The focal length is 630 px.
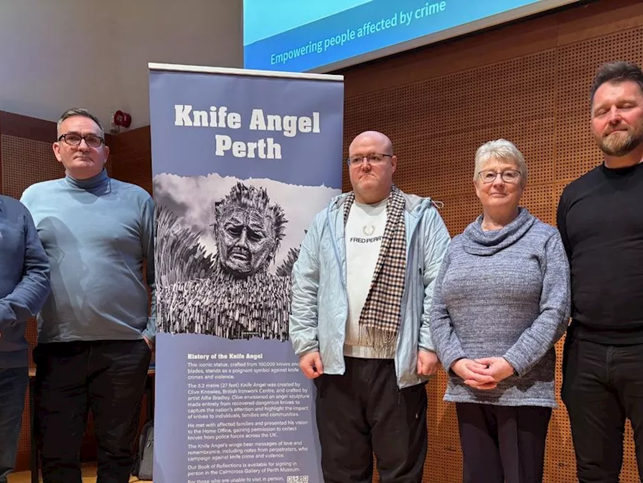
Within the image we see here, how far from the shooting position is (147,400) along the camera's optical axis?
469 cm

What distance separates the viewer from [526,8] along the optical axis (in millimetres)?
3130

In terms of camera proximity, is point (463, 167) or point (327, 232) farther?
point (463, 167)

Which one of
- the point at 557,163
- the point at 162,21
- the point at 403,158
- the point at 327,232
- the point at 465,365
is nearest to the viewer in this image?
the point at 465,365

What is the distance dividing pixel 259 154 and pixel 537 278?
4.52 feet

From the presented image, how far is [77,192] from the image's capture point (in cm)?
287

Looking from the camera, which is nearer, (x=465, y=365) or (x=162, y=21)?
(x=465, y=365)

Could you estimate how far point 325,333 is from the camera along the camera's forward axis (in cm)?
250

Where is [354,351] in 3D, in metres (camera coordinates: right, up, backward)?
(0.13, -0.43, -2.48)

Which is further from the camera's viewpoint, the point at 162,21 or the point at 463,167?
the point at 162,21

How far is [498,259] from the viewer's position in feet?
7.09

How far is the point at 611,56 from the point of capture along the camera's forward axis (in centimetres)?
304

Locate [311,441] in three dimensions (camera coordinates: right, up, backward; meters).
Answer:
(-0.04, -0.90, -2.85)

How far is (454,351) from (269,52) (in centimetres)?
284

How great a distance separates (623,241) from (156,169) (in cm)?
192

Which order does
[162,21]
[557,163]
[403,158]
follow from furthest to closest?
[162,21]
[403,158]
[557,163]

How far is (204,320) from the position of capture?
2.82 metres

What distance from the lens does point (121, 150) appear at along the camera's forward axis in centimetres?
557

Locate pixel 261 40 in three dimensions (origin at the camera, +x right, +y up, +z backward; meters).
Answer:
(-0.41, 1.39, -4.37)

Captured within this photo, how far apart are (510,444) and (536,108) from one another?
76.2 inches

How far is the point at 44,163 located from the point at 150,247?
260 centimetres

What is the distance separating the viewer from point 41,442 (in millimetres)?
2702

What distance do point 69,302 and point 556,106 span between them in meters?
2.55
